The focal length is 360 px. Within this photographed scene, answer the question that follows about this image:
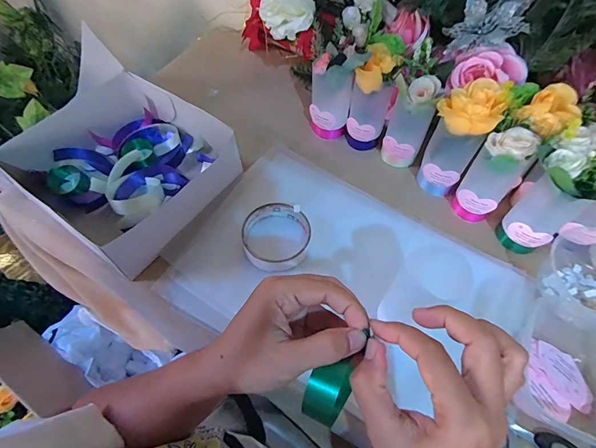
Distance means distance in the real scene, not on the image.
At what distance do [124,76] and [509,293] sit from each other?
565 millimetres

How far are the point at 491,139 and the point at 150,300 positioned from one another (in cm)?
41.4

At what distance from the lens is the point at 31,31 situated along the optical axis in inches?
44.10

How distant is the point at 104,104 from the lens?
49.4 centimetres

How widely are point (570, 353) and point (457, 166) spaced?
0.24 m

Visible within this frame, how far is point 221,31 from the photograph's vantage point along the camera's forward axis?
669mm

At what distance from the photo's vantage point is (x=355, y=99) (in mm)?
488

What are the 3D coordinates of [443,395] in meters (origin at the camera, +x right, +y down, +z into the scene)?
(0.078, 0.092, 0.192)

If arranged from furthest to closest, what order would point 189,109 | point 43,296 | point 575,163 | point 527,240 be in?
point 43,296, point 189,109, point 527,240, point 575,163

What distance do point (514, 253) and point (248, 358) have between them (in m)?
0.37

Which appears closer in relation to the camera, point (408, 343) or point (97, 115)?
point (408, 343)

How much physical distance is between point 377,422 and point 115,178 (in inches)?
16.15

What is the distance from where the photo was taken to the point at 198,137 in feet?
1.64

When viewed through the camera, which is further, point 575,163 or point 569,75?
point 569,75

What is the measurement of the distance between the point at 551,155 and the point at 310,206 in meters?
0.27

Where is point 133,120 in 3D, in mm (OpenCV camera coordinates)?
(-241, -152, 521)

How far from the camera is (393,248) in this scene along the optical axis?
44.1 cm

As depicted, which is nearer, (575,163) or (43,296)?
(575,163)

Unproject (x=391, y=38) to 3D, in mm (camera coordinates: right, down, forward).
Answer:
(114, -226, 435)

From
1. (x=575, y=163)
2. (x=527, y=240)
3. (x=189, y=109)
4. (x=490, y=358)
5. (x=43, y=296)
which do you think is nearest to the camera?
(x=490, y=358)

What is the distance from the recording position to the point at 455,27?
416mm

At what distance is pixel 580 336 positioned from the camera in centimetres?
38.1

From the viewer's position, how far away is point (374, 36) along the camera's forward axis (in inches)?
17.12
